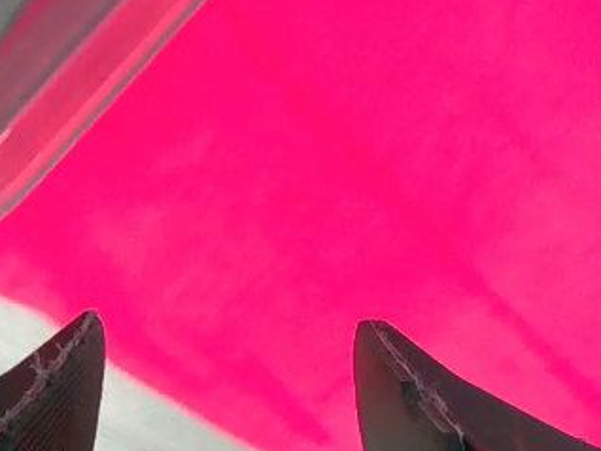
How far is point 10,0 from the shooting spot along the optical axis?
0.25 metres

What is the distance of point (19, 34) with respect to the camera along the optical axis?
0.26 metres

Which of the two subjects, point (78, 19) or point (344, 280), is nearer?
point (78, 19)

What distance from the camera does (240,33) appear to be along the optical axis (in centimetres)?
29.0

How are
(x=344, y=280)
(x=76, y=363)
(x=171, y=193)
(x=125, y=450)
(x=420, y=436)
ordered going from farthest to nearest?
1. (x=344, y=280)
2. (x=125, y=450)
3. (x=171, y=193)
4. (x=76, y=363)
5. (x=420, y=436)

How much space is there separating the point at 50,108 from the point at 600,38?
259mm

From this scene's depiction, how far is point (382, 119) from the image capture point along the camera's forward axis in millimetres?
327

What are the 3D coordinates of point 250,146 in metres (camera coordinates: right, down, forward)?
(-0.021, -0.032, 0.304)

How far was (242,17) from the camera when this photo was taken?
28.9 cm

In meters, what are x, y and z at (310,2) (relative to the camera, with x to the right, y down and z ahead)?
(0.004, -0.089, 0.299)

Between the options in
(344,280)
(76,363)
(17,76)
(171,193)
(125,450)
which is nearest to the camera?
(76,363)

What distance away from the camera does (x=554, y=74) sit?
360mm

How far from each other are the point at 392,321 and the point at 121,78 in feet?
0.56

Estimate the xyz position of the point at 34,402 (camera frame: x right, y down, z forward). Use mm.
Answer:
(-35, 23, 94)

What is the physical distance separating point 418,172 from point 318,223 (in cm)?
5.3

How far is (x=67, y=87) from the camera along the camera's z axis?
10.55 inches

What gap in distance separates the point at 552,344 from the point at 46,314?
10.46 inches

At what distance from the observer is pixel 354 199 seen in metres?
0.33

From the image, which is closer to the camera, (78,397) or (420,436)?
(420,436)

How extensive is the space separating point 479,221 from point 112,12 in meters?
0.20

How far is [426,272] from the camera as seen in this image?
1.174 ft

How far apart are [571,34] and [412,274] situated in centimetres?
13.5
